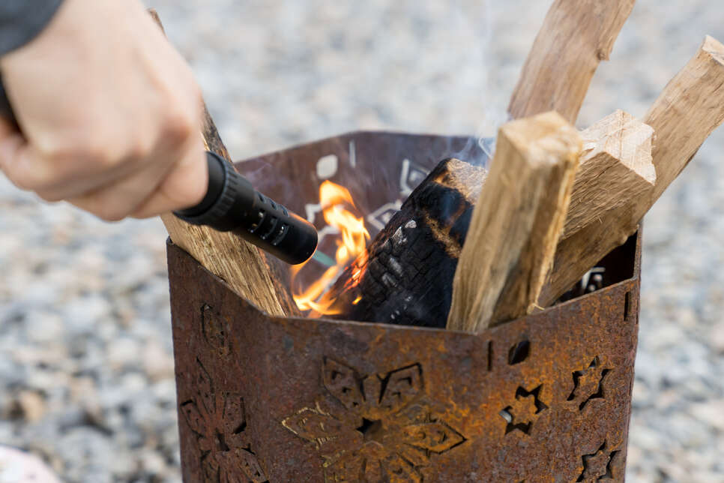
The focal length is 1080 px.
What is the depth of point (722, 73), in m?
0.823
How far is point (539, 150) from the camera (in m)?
0.644
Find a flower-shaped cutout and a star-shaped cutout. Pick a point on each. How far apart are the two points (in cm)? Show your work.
Flower-shaped cutout: pixel (523, 410), depth ≈ 75.1 cm
Star-shaped cutout: pixel (588, 383), depth ≈ 77.4 cm
Difference across the image ≈ 5.3 cm
Depth difference = 77.4 − 75.1 = 2.3 cm
Straight-line distance = √(difference across the image² + depth difference²) = √(5.3² + 2.3²) = 5.8 cm
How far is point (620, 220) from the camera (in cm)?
83.0
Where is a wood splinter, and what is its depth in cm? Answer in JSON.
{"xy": [515, 222], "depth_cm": 66.5}
